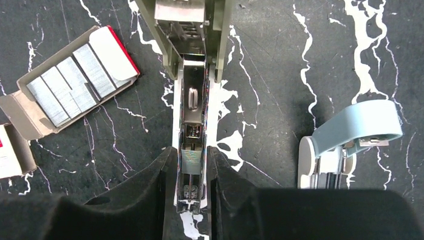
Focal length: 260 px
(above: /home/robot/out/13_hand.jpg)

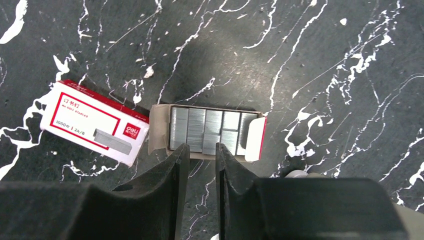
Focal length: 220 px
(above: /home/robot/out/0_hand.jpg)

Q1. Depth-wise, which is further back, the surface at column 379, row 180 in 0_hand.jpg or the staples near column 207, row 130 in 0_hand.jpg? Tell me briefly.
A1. The surface at column 379, row 180 in 0_hand.jpg, I'd say.

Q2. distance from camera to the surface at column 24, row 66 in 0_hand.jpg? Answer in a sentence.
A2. The surface at column 24, row 66 in 0_hand.jpg sits about 0.154 m away.

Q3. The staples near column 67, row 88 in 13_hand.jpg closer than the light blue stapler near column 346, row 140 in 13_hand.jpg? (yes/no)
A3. No

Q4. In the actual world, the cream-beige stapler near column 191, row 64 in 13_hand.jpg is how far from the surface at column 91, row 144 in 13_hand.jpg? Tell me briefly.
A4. About 0.108 m, straight-line.

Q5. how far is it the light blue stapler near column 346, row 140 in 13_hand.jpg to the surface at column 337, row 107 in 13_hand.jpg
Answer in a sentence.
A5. I get 0.065 m.

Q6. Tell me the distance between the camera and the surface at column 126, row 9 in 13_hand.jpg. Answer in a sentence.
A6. It's about 0.169 m away.

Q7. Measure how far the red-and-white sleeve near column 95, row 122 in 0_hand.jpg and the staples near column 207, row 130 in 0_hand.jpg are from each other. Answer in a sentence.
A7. I'd say 0.080 m.

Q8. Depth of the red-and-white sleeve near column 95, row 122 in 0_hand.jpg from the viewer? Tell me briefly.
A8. About 0.151 m.

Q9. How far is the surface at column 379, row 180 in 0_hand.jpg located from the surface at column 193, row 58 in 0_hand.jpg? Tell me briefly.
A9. Approximately 0.196 m.

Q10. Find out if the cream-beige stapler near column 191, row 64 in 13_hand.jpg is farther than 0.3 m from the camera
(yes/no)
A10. No

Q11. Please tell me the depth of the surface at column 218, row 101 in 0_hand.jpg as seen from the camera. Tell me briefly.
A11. 0.168 m, roughly.

